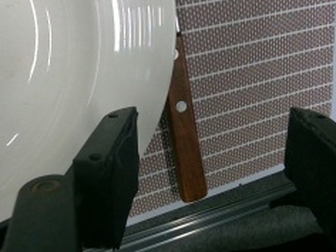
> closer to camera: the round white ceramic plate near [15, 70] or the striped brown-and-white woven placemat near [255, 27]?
round white ceramic plate
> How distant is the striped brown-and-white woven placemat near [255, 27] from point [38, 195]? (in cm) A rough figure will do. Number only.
14
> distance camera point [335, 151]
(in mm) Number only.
76
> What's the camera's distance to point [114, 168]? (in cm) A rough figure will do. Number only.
7
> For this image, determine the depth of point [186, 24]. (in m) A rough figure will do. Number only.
0.15
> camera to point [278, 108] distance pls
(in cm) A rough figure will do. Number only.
19
